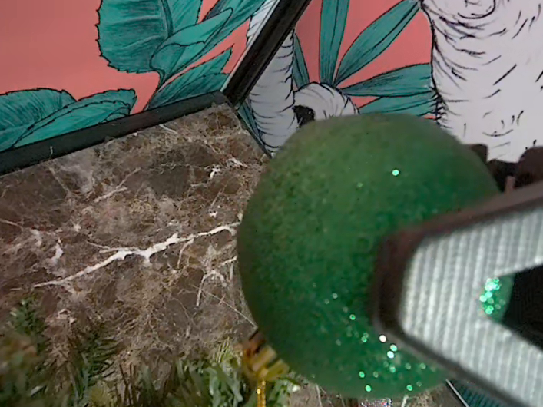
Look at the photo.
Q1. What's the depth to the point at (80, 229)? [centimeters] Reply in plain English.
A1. About 55.7 cm from the camera.

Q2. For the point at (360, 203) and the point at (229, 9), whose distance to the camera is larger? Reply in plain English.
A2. That's the point at (229, 9).

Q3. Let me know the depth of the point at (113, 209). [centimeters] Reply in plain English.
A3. Around 59.5 cm.

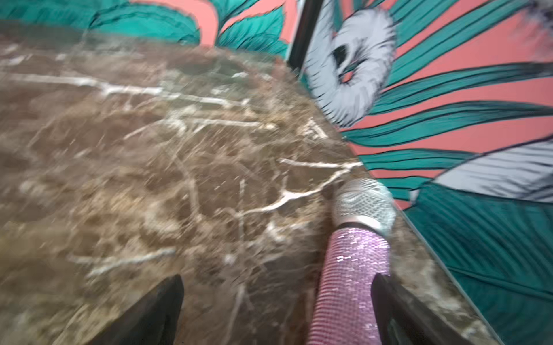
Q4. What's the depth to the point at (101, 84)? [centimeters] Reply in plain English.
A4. About 21.4 cm from the camera.

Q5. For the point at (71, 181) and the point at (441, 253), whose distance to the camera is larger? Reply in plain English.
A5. That's the point at (441, 253).

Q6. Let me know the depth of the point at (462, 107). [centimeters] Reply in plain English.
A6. Around 22.9 cm.

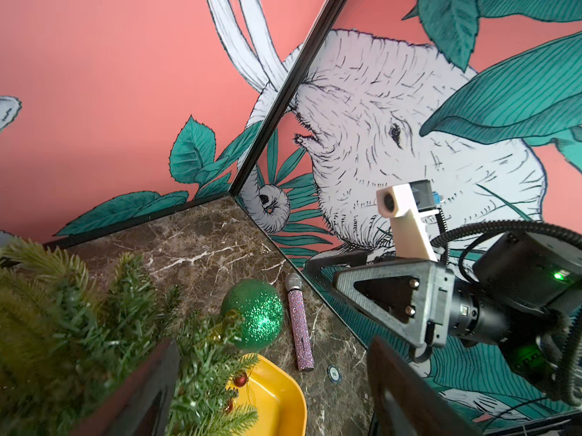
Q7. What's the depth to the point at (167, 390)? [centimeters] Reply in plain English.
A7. About 8.5 cm from the camera.

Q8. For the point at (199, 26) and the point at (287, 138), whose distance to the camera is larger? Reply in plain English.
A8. That's the point at (287, 138).

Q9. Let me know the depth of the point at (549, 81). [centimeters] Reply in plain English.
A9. Around 48.1 cm.

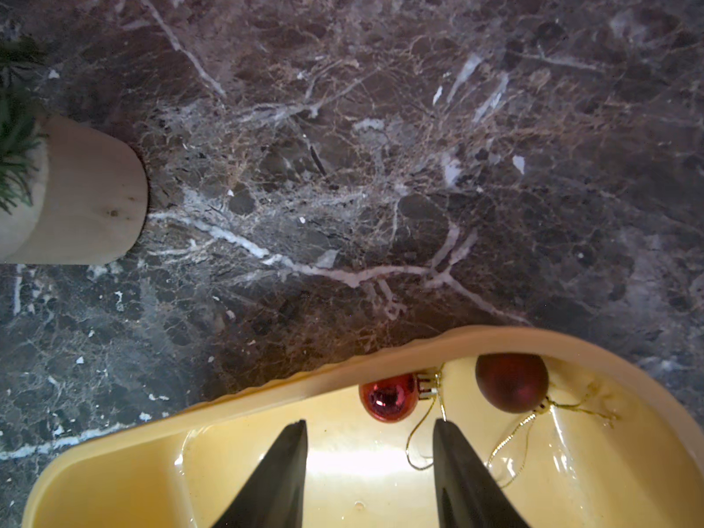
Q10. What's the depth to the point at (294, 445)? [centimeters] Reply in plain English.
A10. About 8.1 cm from the camera.

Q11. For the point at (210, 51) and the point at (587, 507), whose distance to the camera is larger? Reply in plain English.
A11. That's the point at (210, 51).

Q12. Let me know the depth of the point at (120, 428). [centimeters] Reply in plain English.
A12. Around 19.1 cm.

